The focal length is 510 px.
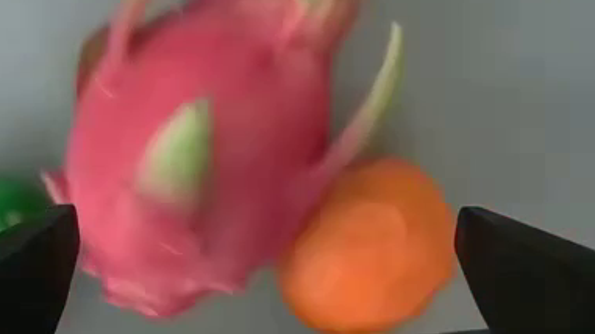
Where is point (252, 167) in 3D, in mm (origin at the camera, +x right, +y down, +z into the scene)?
(-14, 0, 150)

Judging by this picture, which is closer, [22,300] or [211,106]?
[22,300]

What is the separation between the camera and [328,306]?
0.189 metres

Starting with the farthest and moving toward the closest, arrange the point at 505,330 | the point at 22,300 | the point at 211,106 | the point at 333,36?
the point at 333,36, the point at 211,106, the point at 505,330, the point at 22,300

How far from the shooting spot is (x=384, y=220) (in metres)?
0.188

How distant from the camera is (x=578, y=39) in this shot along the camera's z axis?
234 millimetres

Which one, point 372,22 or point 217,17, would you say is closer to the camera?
point 217,17

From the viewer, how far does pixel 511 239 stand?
0.316ft

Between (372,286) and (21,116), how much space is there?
0.157 metres

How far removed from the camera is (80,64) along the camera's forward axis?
0.194 m

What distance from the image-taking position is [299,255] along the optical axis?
18.4 cm

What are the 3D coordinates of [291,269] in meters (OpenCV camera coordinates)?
(-0.003, 0.037, 0.186)

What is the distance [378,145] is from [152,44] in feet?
0.408

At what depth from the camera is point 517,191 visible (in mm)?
263

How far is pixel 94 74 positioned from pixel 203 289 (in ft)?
0.250

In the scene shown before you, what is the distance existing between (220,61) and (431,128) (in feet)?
0.418

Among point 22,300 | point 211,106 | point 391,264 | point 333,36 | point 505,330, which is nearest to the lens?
point 22,300

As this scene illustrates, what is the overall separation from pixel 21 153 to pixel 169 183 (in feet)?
0.375

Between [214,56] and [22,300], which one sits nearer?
[22,300]

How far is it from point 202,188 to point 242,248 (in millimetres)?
30

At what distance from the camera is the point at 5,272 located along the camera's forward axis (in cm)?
7.2

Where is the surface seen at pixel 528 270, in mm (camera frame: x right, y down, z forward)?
(38, 17, 93)

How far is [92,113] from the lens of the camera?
144mm
